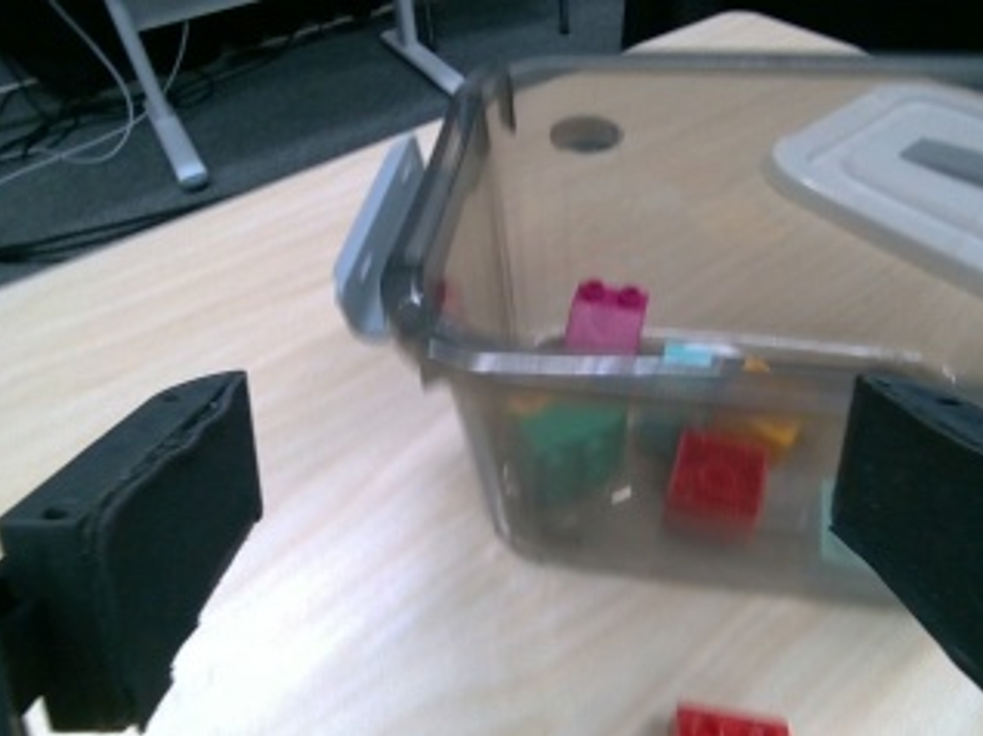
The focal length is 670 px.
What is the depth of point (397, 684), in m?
0.227
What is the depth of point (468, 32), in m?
2.133
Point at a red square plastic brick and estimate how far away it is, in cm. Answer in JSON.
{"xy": [718, 471], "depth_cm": 17.8}
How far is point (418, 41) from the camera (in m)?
2.027
